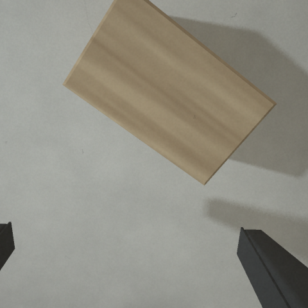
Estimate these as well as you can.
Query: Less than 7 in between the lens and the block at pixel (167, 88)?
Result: Yes
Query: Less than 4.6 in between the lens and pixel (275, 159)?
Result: No
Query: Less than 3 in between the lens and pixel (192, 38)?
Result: No
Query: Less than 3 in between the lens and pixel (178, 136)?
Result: No
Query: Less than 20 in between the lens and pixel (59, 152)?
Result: Yes
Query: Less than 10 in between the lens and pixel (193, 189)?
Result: Yes
